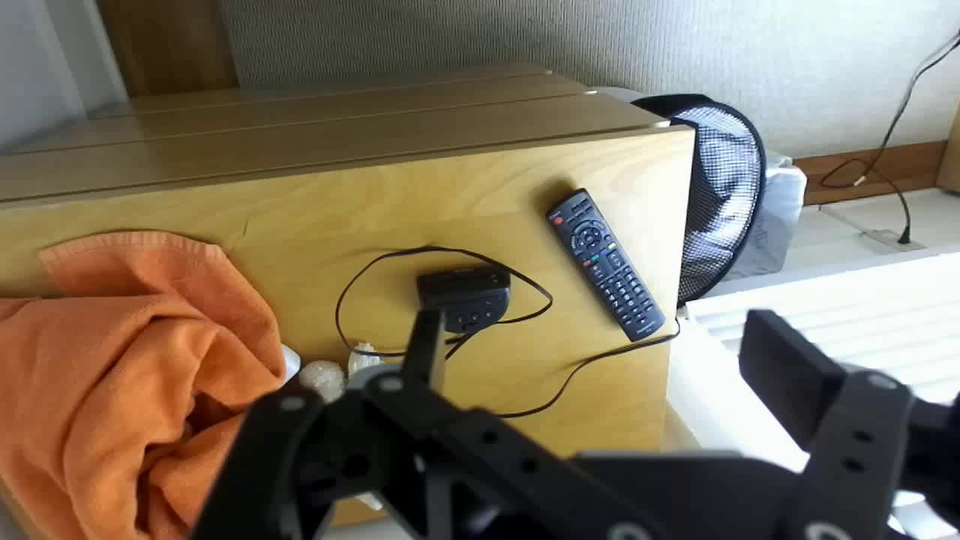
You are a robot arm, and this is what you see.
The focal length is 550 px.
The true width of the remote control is 0.049 metres.
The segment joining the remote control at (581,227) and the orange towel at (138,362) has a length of 0.433 metres.
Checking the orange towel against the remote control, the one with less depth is the orange towel.
